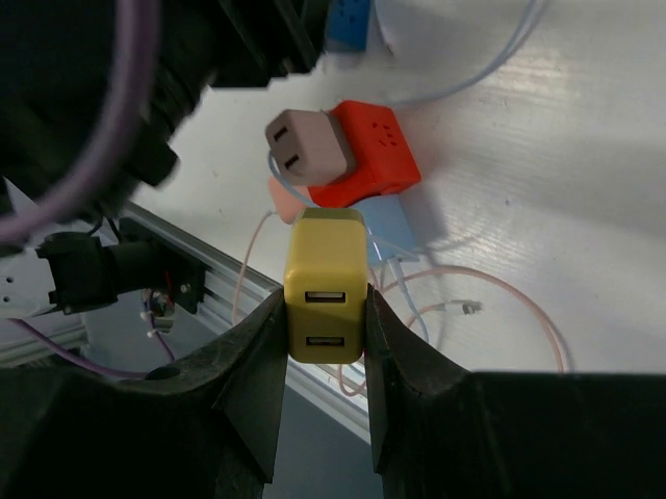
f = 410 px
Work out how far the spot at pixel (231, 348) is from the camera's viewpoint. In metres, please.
0.087 m

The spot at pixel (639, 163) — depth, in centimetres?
21.5 cm

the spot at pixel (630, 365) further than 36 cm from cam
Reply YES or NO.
NO

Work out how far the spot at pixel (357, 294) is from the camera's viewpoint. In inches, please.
5.0 in

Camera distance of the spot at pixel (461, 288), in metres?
0.291 m

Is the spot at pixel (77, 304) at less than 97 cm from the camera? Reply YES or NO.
YES

